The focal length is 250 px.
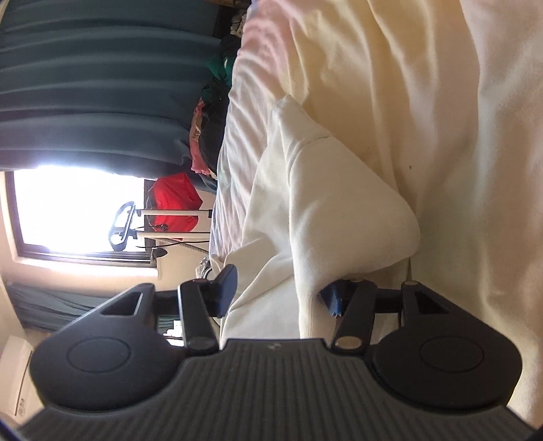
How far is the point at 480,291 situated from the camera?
87mm

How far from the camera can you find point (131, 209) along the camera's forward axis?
116.9 centimetres

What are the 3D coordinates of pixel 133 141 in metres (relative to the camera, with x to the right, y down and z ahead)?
(-0.852, -0.416, 1.291)

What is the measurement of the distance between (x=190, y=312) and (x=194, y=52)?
158.8 cm

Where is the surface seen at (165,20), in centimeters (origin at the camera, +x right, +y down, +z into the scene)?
(-66.8, -114.3, 108.2)

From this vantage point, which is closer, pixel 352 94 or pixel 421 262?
pixel 421 262

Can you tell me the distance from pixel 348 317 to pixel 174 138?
1.520 metres

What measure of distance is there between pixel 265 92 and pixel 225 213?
26.0 cm

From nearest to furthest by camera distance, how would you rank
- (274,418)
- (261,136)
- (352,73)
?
(274,418), (352,73), (261,136)

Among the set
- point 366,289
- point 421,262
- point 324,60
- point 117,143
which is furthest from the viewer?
point 117,143

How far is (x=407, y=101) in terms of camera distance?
13.2cm

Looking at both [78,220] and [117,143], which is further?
[78,220]

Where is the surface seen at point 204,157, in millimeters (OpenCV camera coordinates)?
(-319, -237, 1068)

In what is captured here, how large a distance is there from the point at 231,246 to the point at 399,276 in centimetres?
40.3

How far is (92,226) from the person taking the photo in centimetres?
156.9

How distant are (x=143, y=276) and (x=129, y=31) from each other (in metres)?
1.750

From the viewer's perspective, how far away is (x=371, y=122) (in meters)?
0.168

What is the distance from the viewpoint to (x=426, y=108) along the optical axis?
0.120 metres

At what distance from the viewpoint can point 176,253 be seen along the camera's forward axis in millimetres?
1748

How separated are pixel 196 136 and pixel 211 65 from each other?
0.403m

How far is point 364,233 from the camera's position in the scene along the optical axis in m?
0.110

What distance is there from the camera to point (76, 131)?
1.122 meters

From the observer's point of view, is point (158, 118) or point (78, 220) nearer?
point (158, 118)
